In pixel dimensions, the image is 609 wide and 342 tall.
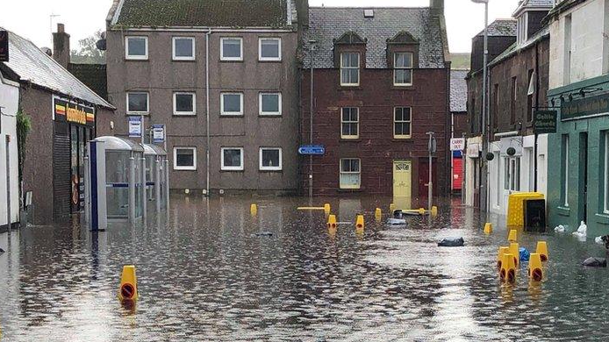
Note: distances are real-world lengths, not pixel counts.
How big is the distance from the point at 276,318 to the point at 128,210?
2241cm

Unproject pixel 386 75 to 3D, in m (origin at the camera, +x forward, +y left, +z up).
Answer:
(60.41, -4.85, 5.63)

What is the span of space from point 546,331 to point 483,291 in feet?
11.8

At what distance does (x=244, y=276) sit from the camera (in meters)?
17.0

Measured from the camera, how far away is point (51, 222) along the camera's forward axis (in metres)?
33.5

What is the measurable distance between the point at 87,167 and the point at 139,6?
104 ft

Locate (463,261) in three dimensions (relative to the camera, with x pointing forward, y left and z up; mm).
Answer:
(19512, -3053, -1741)

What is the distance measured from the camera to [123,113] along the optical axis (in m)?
60.0

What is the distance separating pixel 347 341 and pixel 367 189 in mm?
49898

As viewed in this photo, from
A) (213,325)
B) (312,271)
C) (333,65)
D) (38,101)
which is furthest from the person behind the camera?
(333,65)

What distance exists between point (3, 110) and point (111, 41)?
100 ft

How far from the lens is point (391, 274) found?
17234 millimetres

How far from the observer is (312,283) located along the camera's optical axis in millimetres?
15888

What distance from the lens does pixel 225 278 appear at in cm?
1675

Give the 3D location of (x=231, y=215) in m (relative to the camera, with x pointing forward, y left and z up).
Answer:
(38.55, 2.76, -1.67)

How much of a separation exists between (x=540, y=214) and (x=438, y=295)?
18.0 m

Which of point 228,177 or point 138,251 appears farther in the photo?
point 228,177

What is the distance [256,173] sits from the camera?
60.4 m

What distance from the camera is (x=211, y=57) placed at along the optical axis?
60219 millimetres

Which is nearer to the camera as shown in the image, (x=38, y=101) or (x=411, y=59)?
(x=38, y=101)

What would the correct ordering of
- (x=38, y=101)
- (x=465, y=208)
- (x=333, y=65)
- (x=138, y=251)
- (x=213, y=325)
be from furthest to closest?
(x=333, y=65) → (x=465, y=208) → (x=38, y=101) → (x=138, y=251) → (x=213, y=325)

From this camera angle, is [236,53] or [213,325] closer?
[213,325]

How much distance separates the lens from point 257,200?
54.9 m
